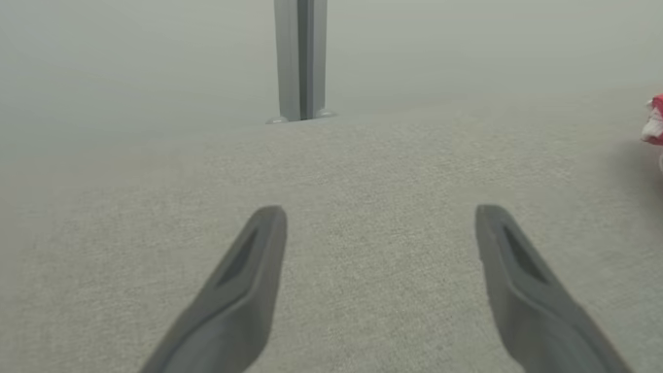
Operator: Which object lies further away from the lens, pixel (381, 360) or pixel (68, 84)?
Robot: pixel (68, 84)
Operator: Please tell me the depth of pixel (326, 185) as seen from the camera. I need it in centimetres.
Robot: 28.8 centimeters
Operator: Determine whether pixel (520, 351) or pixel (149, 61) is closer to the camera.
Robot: pixel (520, 351)
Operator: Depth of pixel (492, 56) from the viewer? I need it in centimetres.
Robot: 74.3 centimeters
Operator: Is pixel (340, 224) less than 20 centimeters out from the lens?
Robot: nope
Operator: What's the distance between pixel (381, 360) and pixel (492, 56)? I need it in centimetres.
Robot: 67.2 centimeters
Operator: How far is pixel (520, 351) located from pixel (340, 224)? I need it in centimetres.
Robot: 17.9 centimeters
